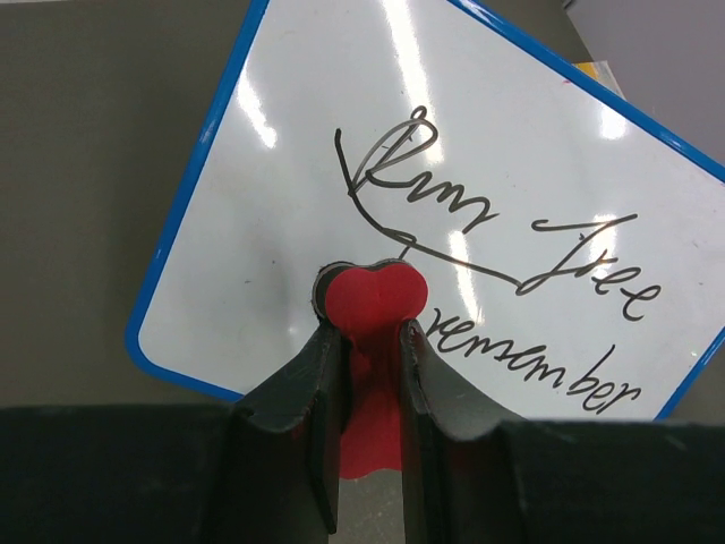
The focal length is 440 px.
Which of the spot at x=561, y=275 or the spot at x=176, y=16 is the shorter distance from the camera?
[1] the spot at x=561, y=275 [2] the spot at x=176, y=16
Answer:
1
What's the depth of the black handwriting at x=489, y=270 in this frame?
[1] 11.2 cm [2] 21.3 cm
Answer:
2
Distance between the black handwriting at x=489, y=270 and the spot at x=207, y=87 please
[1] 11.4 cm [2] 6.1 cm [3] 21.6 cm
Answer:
3
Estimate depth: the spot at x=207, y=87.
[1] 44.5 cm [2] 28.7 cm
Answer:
2
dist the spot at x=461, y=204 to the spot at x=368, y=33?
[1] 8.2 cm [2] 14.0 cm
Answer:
1
